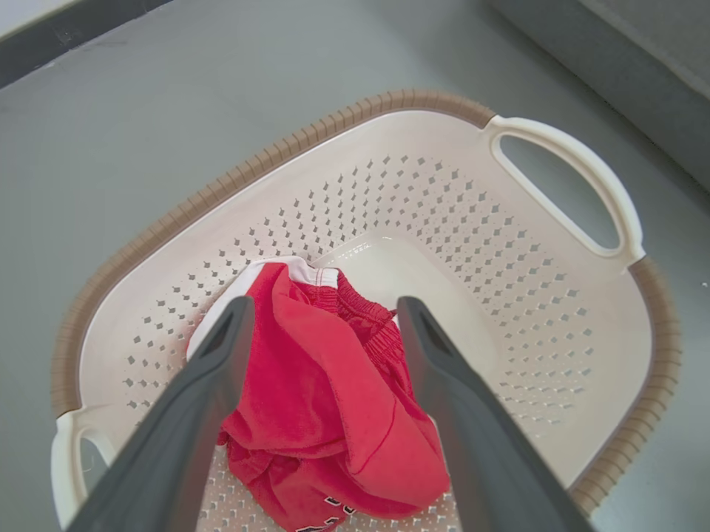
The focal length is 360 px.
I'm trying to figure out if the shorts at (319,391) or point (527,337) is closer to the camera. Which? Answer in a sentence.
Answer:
Looking at the shorts at (319,391) and point (527,337), the camera sits closer to the shorts at (319,391).
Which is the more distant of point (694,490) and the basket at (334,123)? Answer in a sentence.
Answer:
Looking at point (694,490) and the basket at (334,123), the one further back is point (694,490).
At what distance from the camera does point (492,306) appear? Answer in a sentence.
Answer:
Point (492,306) sits 12.3 inches from the camera.
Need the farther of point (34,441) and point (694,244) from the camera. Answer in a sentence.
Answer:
Of the pair point (34,441) and point (694,244), the one farther out is point (694,244).
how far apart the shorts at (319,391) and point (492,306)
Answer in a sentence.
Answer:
The 3D distance between the shorts at (319,391) and point (492,306) comes to 6.8 inches.
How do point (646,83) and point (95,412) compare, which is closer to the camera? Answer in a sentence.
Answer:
Checking point (646,83) against point (95,412), the one with less depth is point (95,412).
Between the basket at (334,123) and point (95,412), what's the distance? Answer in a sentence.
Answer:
The actual distance between the basket at (334,123) and point (95,412) is close to 9.1 inches.
